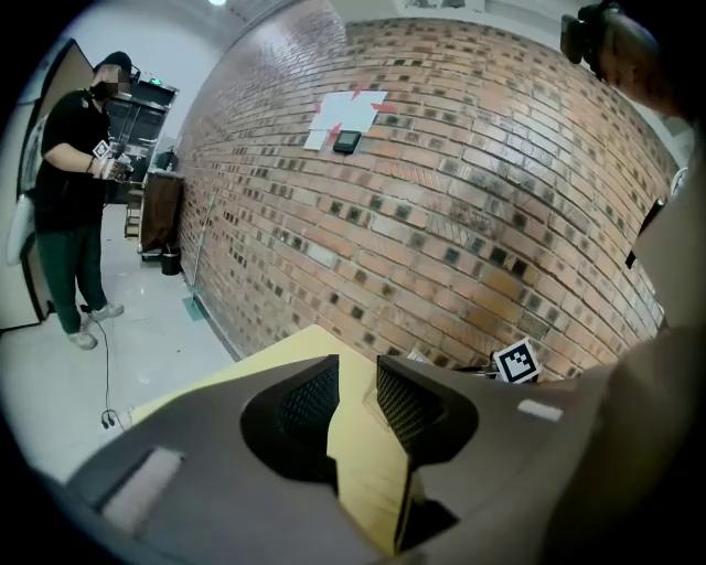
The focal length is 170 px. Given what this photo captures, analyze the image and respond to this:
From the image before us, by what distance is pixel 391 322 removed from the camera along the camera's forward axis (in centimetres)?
52.4

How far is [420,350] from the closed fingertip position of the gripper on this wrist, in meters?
0.470

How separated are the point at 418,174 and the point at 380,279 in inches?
13.70

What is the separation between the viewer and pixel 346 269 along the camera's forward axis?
56.8 cm

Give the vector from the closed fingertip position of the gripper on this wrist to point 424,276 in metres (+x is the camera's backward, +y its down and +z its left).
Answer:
(-0.358, -0.062, -0.198)

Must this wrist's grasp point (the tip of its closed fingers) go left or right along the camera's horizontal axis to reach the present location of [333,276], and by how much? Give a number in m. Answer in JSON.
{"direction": "left", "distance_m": 0.082}

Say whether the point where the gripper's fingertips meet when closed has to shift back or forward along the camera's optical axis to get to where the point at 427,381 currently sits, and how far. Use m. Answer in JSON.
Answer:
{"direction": "back", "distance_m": 0.048}

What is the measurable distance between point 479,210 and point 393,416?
1.716 ft

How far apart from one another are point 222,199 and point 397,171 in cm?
113.1

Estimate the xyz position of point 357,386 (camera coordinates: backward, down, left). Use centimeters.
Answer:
(-43.8, 31.6, -1.1)

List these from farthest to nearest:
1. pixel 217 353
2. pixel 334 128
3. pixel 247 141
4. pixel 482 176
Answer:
1. pixel 217 353
2. pixel 247 141
3. pixel 334 128
4. pixel 482 176

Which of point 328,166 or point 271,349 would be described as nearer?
point 271,349

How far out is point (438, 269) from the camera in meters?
0.449

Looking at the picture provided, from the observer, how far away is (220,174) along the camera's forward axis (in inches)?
35.35

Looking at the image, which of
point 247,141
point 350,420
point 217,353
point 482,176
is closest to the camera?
point 350,420

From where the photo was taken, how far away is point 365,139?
48.2 cm

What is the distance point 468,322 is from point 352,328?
14.98 inches

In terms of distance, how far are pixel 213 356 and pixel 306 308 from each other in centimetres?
100.1

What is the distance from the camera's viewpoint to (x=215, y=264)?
0.978 m

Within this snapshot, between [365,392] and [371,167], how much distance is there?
70.5cm

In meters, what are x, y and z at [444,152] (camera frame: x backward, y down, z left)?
(-0.393, -0.382, -0.271)

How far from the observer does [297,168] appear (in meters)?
0.609

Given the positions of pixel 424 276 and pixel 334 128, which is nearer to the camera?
pixel 424 276

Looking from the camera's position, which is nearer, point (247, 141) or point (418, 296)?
point (418, 296)

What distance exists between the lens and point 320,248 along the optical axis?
601 millimetres

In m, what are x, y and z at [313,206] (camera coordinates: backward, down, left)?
(-0.594, -0.276, 0.154)

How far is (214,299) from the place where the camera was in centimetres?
104.1
